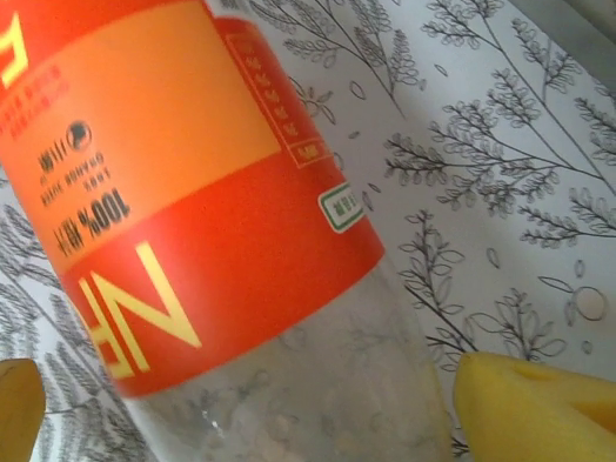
Figure out whether the orange-labelled bottle at 158,179 lies left or right of the hand.
Left
Up-down offset from the TCP line to the orange-labelled bottle at 158,179, per the wrist camera? Roughly is fine.
Up 5 centimetres
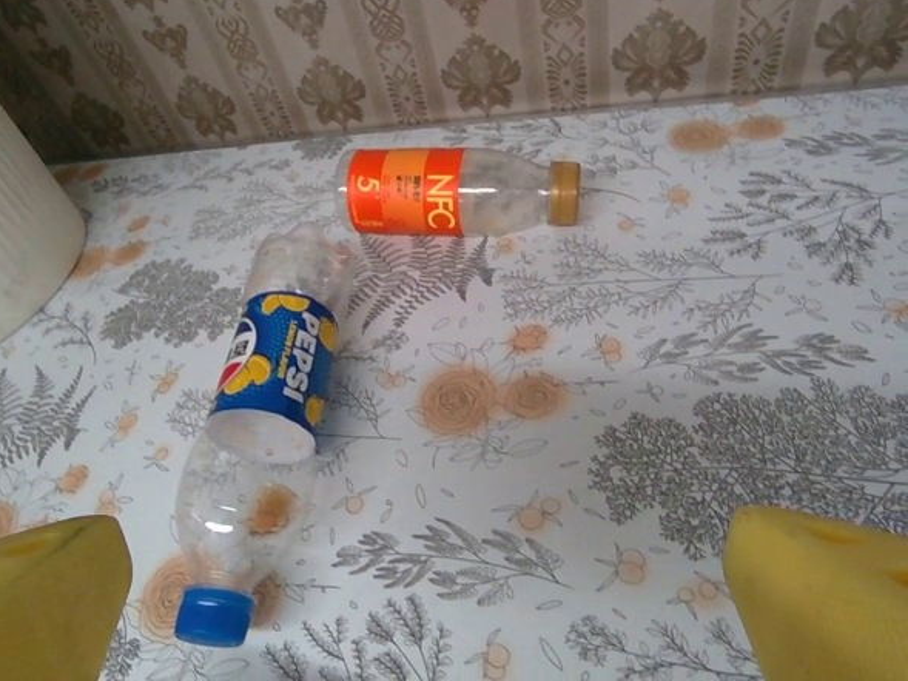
Figure out whether the blue-labelled bottle at 273,389 lies left or right of the hand.
Left
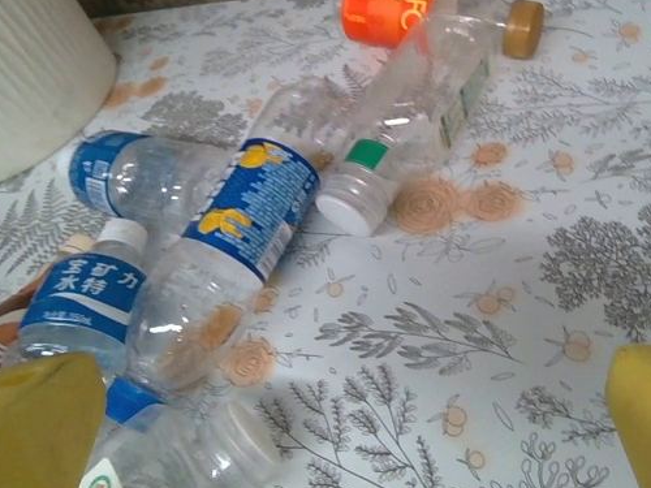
Figure out whether the orange-labelled bottle at 429,4 lies left or right of the hand.
Right
